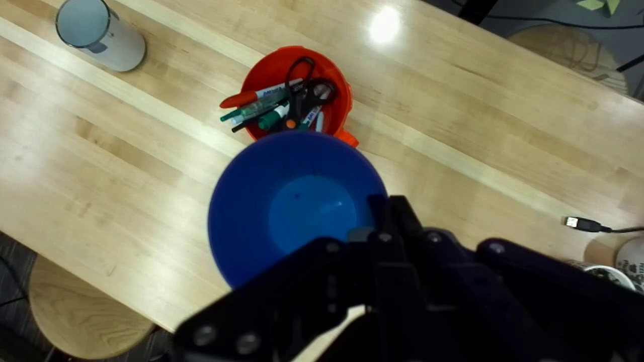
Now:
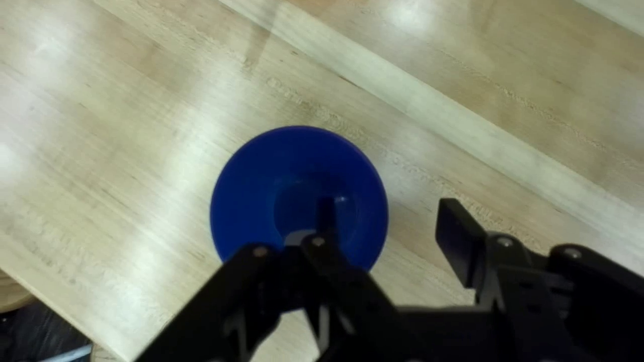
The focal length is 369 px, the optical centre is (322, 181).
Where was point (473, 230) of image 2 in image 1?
on the gripper
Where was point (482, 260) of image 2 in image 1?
on the gripper
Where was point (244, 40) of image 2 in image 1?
hidden
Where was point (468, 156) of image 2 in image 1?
hidden
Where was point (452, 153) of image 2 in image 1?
hidden
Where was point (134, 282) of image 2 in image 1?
hidden
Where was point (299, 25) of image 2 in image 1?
hidden
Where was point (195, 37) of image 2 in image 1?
hidden
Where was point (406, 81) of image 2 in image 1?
hidden
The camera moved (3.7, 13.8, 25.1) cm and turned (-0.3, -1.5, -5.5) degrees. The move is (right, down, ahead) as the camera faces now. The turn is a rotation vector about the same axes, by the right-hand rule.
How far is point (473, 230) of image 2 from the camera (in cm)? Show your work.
Match in image 1: it moves with the camera, so can't triangulate
Depth: about 13.5 cm
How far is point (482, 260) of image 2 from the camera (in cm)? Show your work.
Match in image 1: it moves with the camera, so can't triangulate
Depth: about 12.6 cm
